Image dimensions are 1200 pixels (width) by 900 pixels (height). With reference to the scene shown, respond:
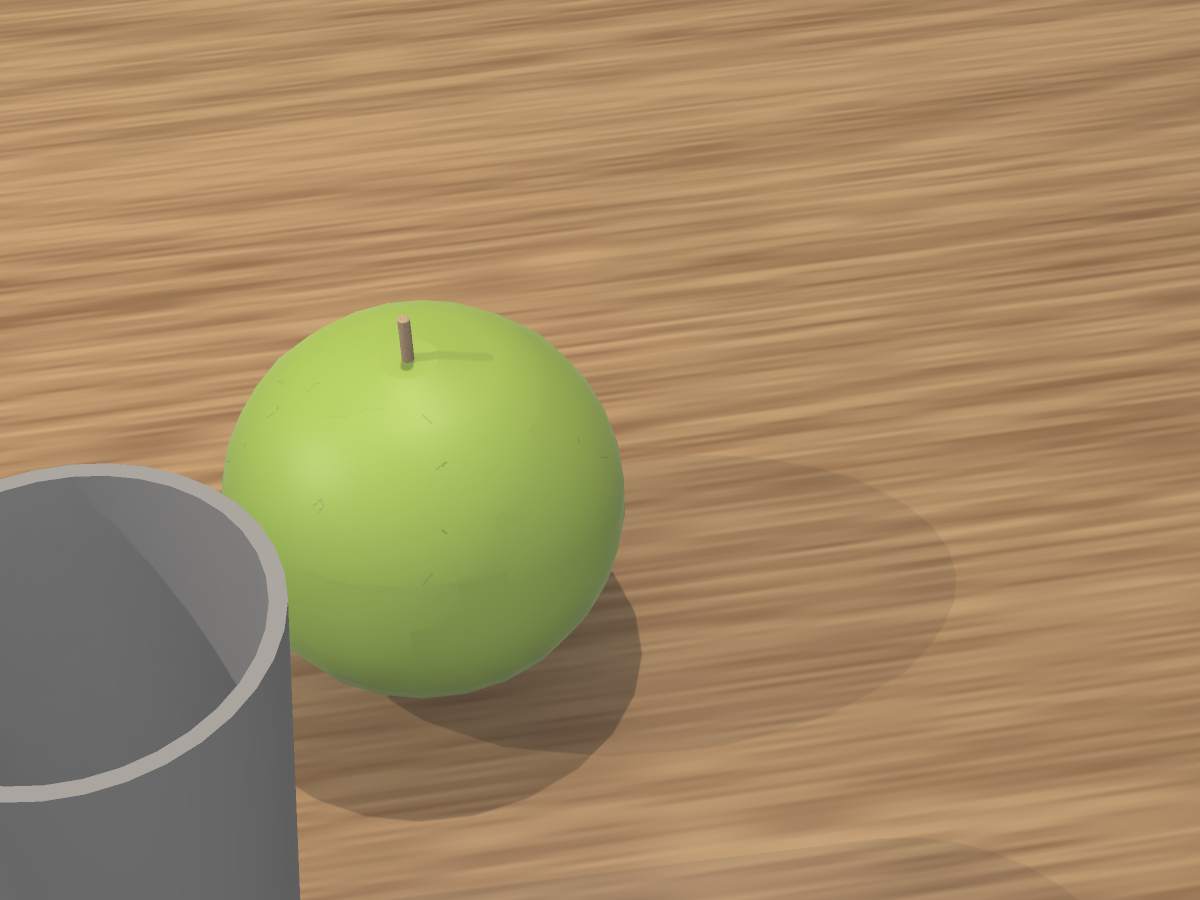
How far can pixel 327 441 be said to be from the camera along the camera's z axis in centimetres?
46.6

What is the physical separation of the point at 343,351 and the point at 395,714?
0.267ft

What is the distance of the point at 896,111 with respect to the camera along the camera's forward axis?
2.171 ft

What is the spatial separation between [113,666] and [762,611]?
159 millimetres

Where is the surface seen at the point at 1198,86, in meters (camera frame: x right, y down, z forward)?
(0.166, -0.101, 0.666)

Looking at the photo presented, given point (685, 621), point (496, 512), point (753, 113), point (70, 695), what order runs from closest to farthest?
point (70, 695) → point (496, 512) → point (685, 621) → point (753, 113)

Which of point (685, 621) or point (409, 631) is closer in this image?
point (409, 631)

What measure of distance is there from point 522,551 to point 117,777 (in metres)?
0.131

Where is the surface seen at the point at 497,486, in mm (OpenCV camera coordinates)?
(-20, 7, 464)

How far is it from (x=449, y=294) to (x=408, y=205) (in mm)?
40

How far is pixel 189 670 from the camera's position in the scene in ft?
1.386

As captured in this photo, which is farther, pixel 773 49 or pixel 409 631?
pixel 773 49

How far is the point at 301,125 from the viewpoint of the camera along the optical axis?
666mm

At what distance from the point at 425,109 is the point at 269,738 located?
1.067 feet

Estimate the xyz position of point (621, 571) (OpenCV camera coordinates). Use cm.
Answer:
(0.5, 2.7, 53.7)

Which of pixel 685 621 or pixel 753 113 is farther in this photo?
pixel 753 113

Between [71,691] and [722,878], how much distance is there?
0.134m

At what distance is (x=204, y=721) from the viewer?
1.177 ft

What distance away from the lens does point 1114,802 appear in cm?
48.6

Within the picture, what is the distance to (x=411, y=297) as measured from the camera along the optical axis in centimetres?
61.0

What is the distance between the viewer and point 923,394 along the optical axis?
57.7 centimetres

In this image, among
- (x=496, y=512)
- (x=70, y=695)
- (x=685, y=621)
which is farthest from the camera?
(x=685, y=621)

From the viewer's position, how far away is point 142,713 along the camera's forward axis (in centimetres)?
43.2
